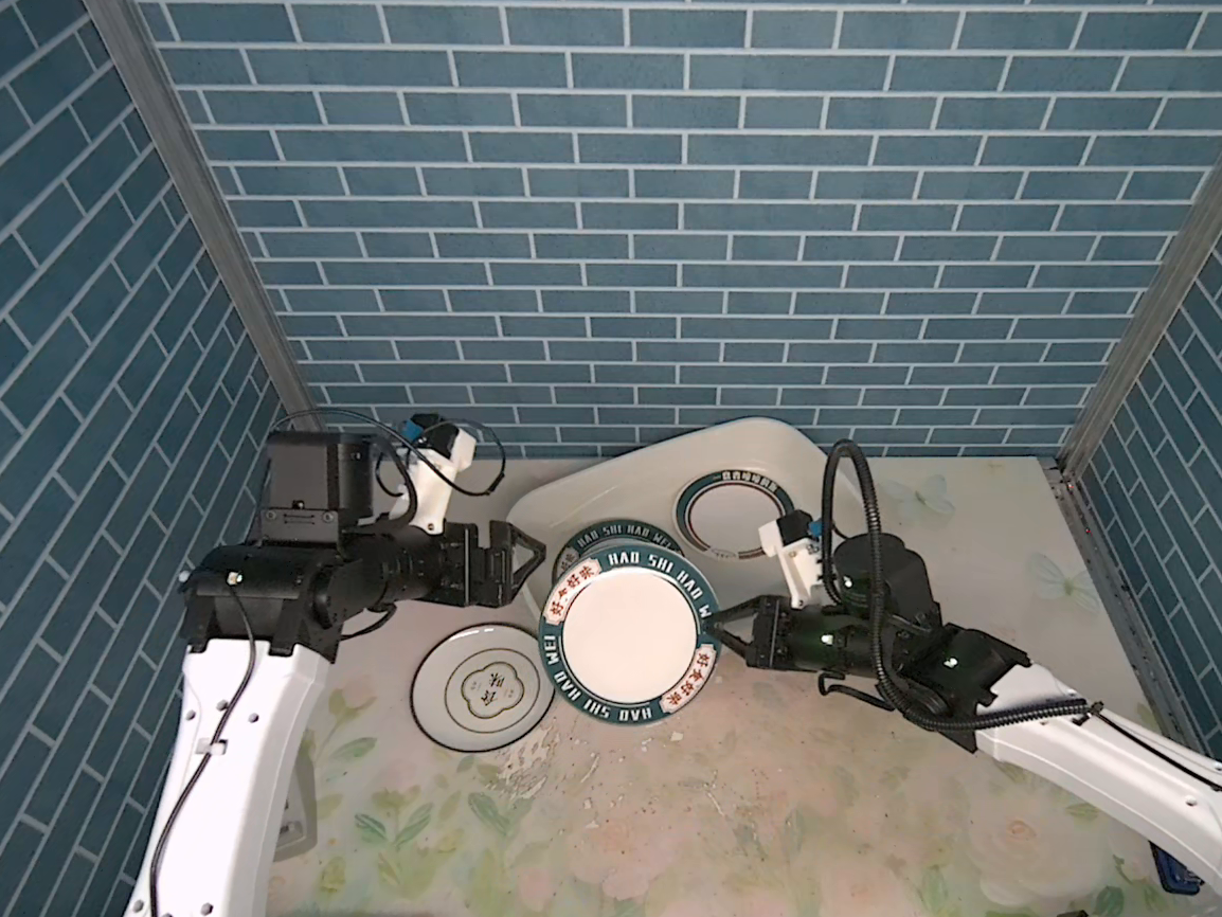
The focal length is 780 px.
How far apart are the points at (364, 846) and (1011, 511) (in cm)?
100.0
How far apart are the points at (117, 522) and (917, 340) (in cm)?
99.1
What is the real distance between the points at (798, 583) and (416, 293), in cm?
67.7
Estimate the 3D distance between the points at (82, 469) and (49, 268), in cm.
18.3
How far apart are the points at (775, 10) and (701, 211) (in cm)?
22.5
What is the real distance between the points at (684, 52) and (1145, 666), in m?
0.95
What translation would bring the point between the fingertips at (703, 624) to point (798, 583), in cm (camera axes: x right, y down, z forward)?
8.5, -4.3, -5.5
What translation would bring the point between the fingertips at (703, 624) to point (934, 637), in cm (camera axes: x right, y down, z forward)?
17.7, -0.7, -14.9
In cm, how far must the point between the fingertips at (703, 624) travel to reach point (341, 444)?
38.2
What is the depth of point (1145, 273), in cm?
102.2
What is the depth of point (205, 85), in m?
0.84
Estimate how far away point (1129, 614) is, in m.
1.12
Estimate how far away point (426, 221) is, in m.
0.96
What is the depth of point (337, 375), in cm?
113.5
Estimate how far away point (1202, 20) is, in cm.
80.3
